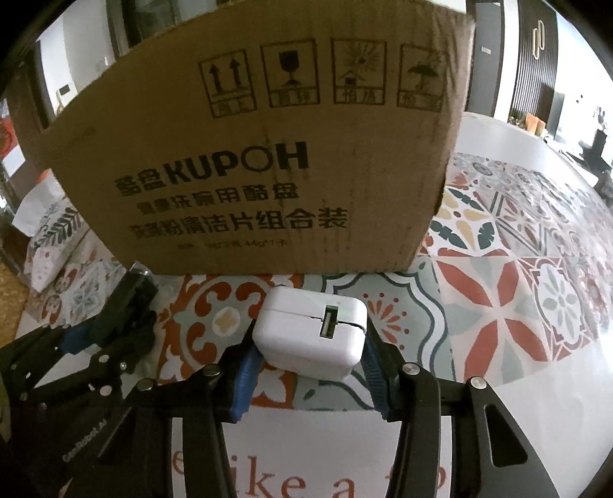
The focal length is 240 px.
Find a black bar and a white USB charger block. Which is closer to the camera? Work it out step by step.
Black bar: pixel (128, 310), depth ≈ 12.4 cm
White USB charger block: pixel (311, 332), depth ≈ 8.5 cm
Comparison: 8.5 < 12.4
Closer: white USB charger block
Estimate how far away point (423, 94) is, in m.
0.056
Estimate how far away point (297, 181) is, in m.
0.092
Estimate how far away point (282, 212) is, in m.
0.106
